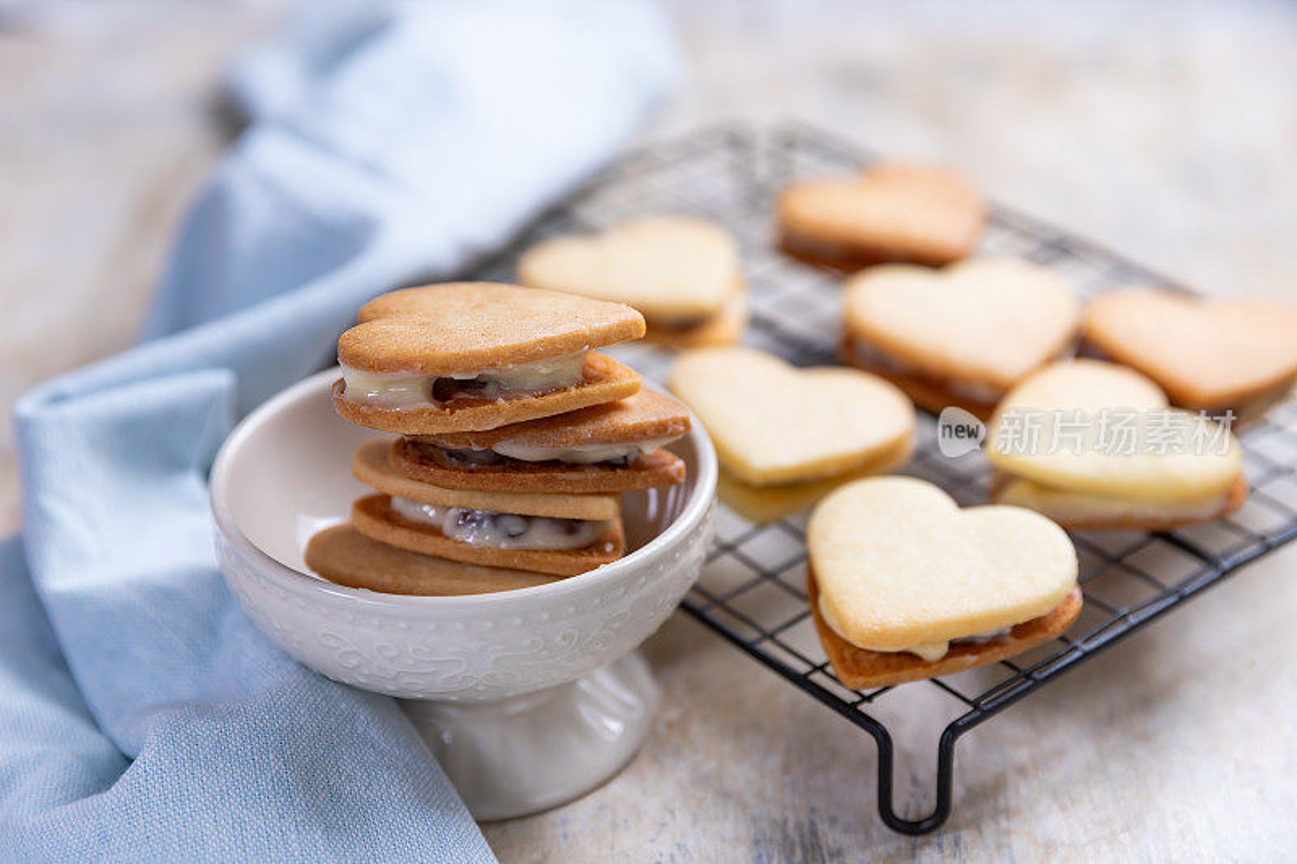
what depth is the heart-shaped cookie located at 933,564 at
51 cm.
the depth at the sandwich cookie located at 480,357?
46 cm.
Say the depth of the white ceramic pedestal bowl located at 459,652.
47 cm.
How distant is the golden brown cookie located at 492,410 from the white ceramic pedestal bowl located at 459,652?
5 cm.
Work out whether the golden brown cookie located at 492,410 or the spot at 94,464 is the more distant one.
The spot at 94,464.
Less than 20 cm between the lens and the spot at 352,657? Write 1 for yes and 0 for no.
0
